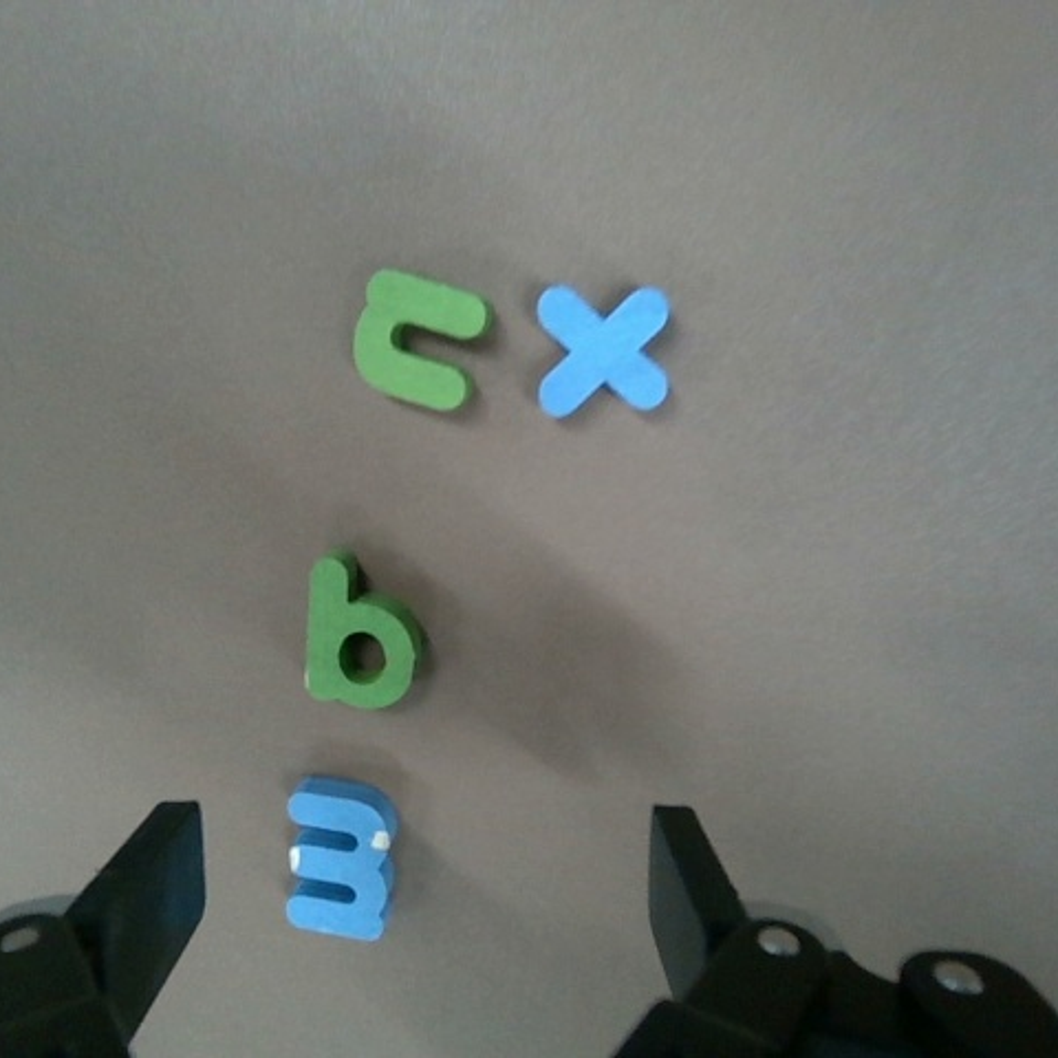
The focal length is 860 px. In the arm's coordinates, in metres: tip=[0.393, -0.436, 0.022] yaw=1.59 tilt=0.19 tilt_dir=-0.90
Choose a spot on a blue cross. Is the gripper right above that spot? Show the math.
Blue cross: pixel (600, 342)
Spot straight below the gripper: (454, 783)
Error right in the picture ≈ 0.033 m
Error up in the picture ≈ 0.097 m
Picture right, in the arm's axes = (cos(yaw), sin(yaw)) = (cos(1.59), sin(1.59)) = (-0.019, 1.000)
Picture up, in the arm's axes = (-sin(yaw), cos(yaw)) = (-1.000, -0.019)
Move = error right × picture right + error up × picture up = 0.033 × (-0.019, 1.000) + 0.097 × (-1.000, -0.019) = (-0.098, 0.031) m
Goal = tip + move = (0.393, -0.436) + (-0.098, 0.031) = (0.295, -0.405) m
Length of the move = √((-0.098)² + 0.031²) = 0.103 m
Lined up (within 0.02 m)? 0.103 ≥ 0.02, so no
